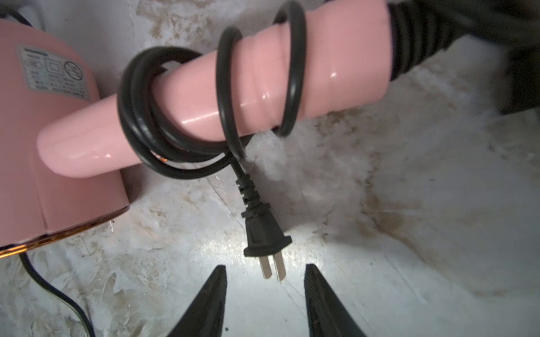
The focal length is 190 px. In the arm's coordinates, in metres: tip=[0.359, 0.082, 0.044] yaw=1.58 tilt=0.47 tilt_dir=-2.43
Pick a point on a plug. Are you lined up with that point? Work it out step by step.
Plug: pixel (263, 230)
Where the gripper would land: (275, 259)
Offset right in the image ≈ -0.006 m
Offset up in the image ≈ 0.017 m
Image right, in the arm's axes = (cos(yaw), sin(yaw)) = (cos(1.58), sin(1.58)) = (-0.009, 1.000)
Image up, in the arm's axes = (-sin(yaw), cos(yaw)) = (-1.000, -0.009)
Move = offset right × image right + offset up × image up = -0.006 × (-0.009, 1.000) + 0.017 × (-1.000, -0.009) = (-0.017, -0.006) m
Goal = tip + move = (0.359, 0.082) + (-0.017, -0.006) = (0.342, 0.076) m
Distance to move = √((-0.017)² + (-0.006)²) = 0.018 m
Lined up (within 0.02 m)? 0.018 < 0.02, so yes
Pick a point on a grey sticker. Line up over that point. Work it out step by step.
Grey sticker: pixel (54, 72)
Where the gripper would land: (275, 259)
Offset right in the image ≈ -0.127 m
Offset up in the image ≈ 0.099 m
Image right, in the arm's axes = (cos(yaw), sin(yaw)) = (cos(1.58), sin(1.58)) = (-0.009, 1.000)
Image up, in the arm's axes = (-sin(yaw), cos(yaw)) = (-1.000, -0.009)
Move = offset right × image right + offset up × image up = -0.127 × (-0.009, 1.000) + 0.099 × (-1.000, -0.009) = (-0.098, -0.128) m
Goal = tip + move = (0.359, 0.082) + (-0.098, -0.128) = (0.261, -0.046) m
Distance to move = √((-0.098)² + (-0.128)²) = 0.161 m
Lined up to begin with (within 0.02 m)? 0.161 ≥ 0.02, so no
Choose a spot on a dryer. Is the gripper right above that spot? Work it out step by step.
Dryer: pixel (58, 131)
Where the gripper would land: (275, 259)
Offset right in the image ≈ -0.103 m
Offset up in the image ≈ 0.066 m
Image right, in the arm's axes = (cos(yaw), sin(yaw)) = (cos(1.58), sin(1.58)) = (-0.009, 1.000)
Image up, in the arm's axes = (-sin(yaw), cos(yaw)) = (-1.000, -0.009)
Move = offset right × image right + offset up × image up = -0.103 × (-0.009, 1.000) + 0.066 × (-1.000, -0.009) = (-0.065, -0.104) m
Goal = tip + move = (0.359, 0.082) + (-0.065, -0.104) = (0.294, -0.022) m
Distance to move = √((-0.065)² + (-0.104)²) = 0.123 m
Lined up (within 0.02 m)? 0.123 ≥ 0.02, so no
